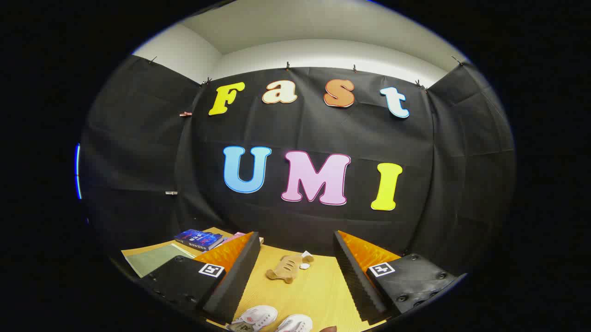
(1) does the camera sit more than 900 mm from the blue book at (x=198, y=239)
Solution: no
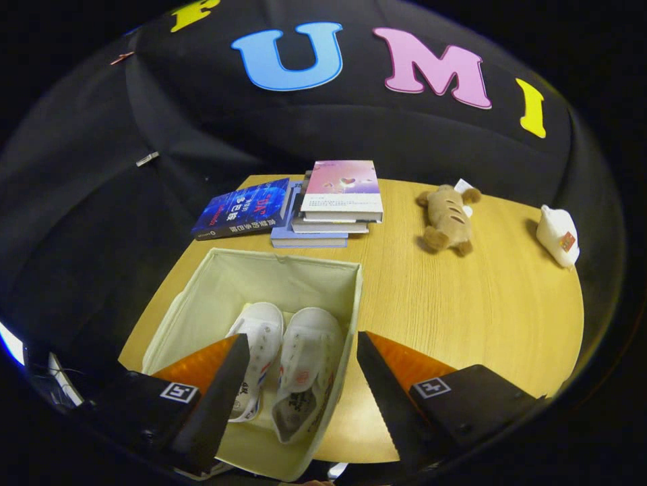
(2) does the camera sit more than 400 mm from the cream fabric storage box at (x=218, y=277)
Solution: no
